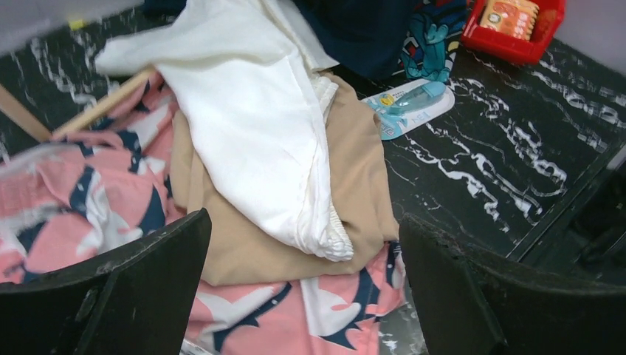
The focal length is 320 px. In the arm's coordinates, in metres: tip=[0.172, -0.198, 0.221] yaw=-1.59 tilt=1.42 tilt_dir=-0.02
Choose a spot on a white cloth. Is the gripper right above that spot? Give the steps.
White cloth: at (231, 64)
Spot straight below the gripper: (296, 300)
Gap right in the image ≈ -0.088 m
Gap up in the image ≈ 0.269 m
Image right, in the arm's axes = (cos(yaw), sin(yaw)) = (cos(-1.59), sin(-1.59)) = (-0.019, -1.000)
Image up, in the arm's axes = (-sin(yaw), cos(yaw)) = (1.000, -0.019)
Move = gap right * image right + gap up * image up = -0.088 * (-0.019, -1.000) + 0.269 * (1.000, -0.019) = (0.271, 0.083) m
Goal = tip + move = (0.172, -0.198) + (0.271, 0.083) = (0.443, -0.115) m
Length of the move = sqrt(0.271^2 + 0.083^2) = 0.283 m
Lined up (within 0.02 m)? 0.283 >= 0.02, so no
